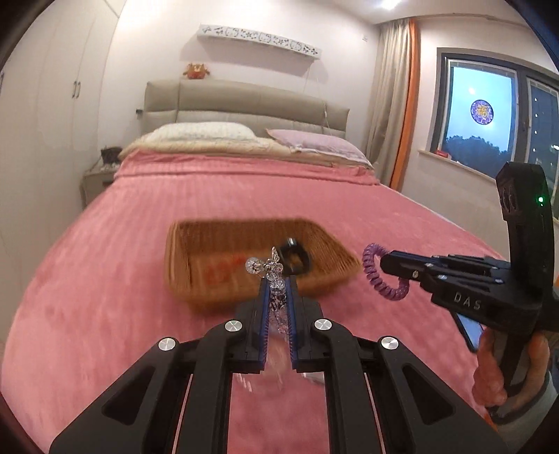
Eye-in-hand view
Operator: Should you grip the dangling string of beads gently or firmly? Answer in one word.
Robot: Gently
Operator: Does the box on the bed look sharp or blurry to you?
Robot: Somewhat blurry
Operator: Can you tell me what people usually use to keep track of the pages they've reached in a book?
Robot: A bookmark
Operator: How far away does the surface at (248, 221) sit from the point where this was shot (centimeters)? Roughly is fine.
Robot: ~40 cm
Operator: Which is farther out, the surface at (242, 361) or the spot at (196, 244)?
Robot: The spot at (196, 244)
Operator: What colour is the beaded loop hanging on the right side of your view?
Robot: The beaded loop is purple.
